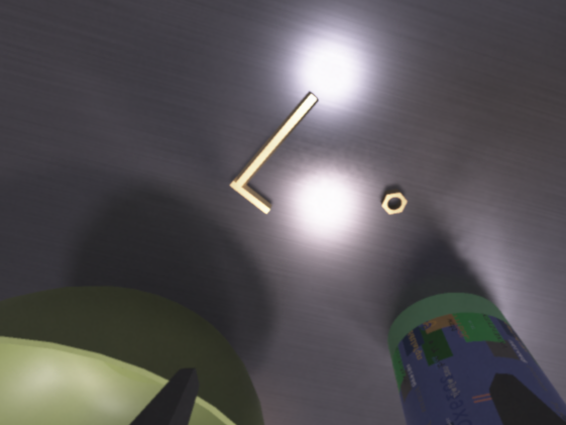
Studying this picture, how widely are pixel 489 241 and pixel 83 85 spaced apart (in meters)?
0.19

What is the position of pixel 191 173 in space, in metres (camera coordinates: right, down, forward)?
(-0.041, -0.018, 0.150)

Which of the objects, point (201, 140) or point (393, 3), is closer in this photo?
point (393, 3)

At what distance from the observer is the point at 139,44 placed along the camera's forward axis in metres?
0.13

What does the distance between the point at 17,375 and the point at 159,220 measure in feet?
0.41

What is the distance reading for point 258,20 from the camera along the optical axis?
4.73 inches

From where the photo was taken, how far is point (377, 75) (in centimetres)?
12.3

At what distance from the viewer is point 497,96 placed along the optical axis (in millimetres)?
122

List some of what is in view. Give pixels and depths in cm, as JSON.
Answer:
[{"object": "bowl", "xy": [62, 387], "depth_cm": 20.5}, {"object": "nut", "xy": [395, 207], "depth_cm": 14.4}, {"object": "hex key", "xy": [269, 149], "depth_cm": 13.6}]

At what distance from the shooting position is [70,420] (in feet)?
0.68

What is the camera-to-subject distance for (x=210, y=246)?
16.7 centimetres

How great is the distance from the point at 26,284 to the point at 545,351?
304mm

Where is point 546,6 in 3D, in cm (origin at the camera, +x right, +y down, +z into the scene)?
(9.3, -7.3, 10.7)

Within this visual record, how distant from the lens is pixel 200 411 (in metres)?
0.21

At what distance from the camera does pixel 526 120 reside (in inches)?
4.89

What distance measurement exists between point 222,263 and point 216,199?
0.04 meters
